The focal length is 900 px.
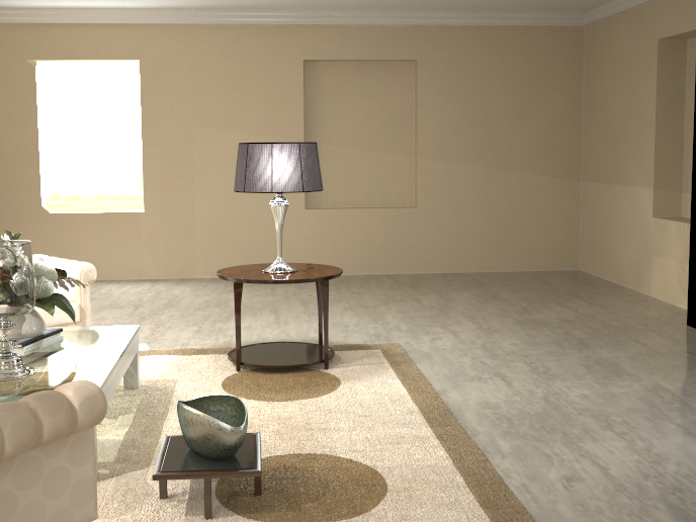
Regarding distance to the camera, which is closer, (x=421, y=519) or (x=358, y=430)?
(x=421, y=519)

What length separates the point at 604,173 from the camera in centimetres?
782

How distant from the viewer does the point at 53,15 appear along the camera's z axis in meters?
7.63

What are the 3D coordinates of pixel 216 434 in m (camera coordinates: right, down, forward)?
(-0.41, 0.54, 2.80)

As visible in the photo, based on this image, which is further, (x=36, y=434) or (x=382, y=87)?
(x=382, y=87)

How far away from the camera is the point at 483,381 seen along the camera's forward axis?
14.7ft

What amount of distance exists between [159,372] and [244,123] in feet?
12.5

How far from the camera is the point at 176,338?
5.51 metres

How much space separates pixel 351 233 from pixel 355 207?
0.83 ft

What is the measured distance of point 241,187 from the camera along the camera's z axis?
459cm

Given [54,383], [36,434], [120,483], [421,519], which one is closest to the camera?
[36,434]

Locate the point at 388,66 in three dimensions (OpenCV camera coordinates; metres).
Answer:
(0.37, -1.78, 8.17)

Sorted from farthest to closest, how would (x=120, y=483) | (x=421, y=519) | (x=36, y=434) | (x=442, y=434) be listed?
1. (x=442, y=434)
2. (x=120, y=483)
3. (x=421, y=519)
4. (x=36, y=434)

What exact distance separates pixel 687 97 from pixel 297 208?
133 inches

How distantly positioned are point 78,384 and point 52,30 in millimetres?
6120

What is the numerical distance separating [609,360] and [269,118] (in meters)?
4.15

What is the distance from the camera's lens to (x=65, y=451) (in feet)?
7.57

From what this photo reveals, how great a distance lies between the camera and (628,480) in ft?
10.4

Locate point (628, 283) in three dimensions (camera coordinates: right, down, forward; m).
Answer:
(2.29, 0.18, 7.37)

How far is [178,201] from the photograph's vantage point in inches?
314

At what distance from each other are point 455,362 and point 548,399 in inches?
31.0

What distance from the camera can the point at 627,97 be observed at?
23.9 feet

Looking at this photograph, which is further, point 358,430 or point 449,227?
point 449,227
